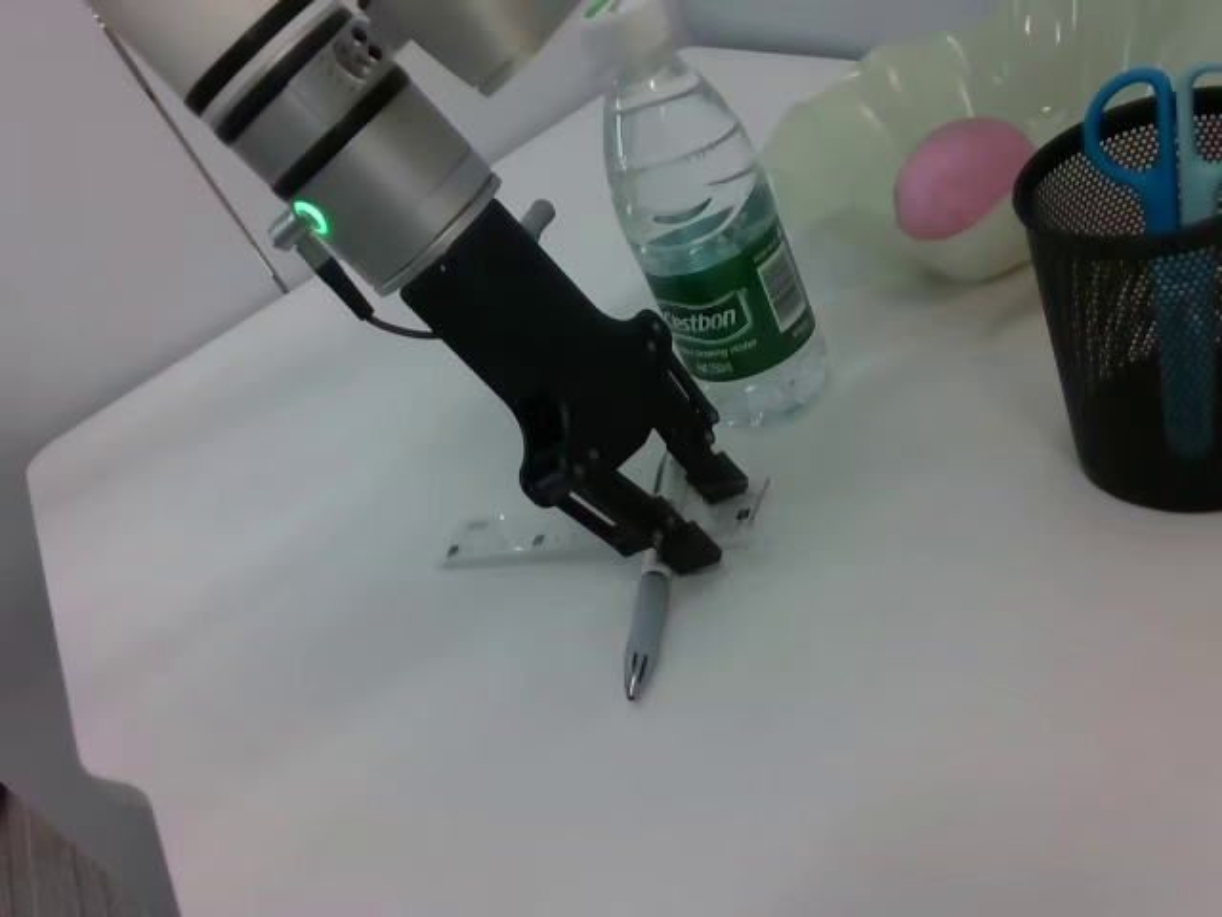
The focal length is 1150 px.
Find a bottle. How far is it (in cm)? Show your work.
Location: (711, 249)
Endpoints: (624, 236), (766, 179)
Size in pixels = sqrt((766 - 624)^2 + (236 - 179)^2) = 153 px
Actual size ≈ 5.9 cm
Depth = focal length * actual size / size in pixels = 1150 * 5.9 / 153 = 44.3 cm
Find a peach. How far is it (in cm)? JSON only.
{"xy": [965, 176], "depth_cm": 48.0}
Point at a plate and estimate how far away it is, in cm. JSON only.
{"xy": [898, 96], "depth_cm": 60.7}
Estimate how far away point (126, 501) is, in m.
0.69
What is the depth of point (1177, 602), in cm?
34.0
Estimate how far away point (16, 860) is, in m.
1.74
